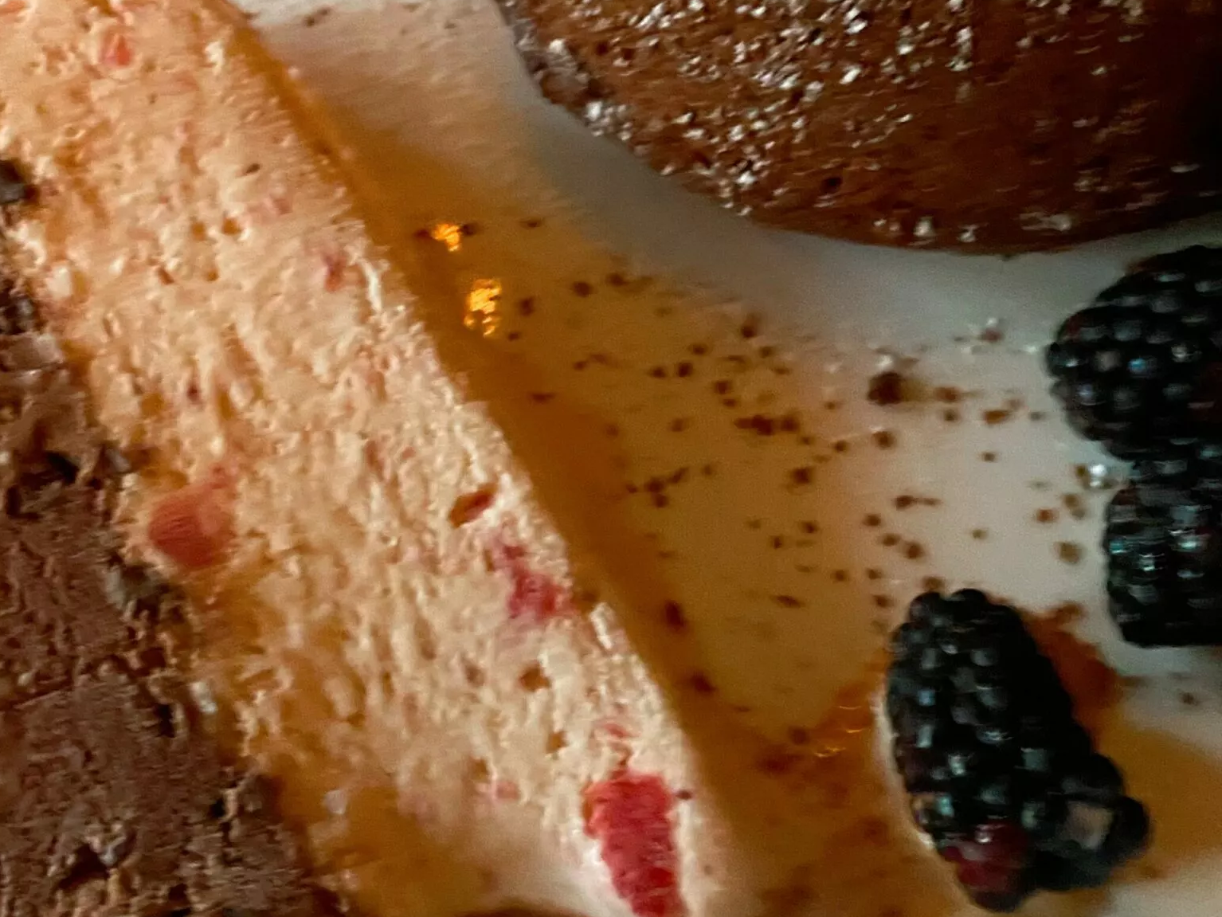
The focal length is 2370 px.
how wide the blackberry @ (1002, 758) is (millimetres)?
15 mm

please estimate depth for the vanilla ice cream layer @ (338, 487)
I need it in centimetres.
20.9 cm

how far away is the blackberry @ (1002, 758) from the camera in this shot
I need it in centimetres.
19.0 cm

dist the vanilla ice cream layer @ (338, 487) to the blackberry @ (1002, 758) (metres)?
0.061 m

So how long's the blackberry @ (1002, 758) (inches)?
1.0 in

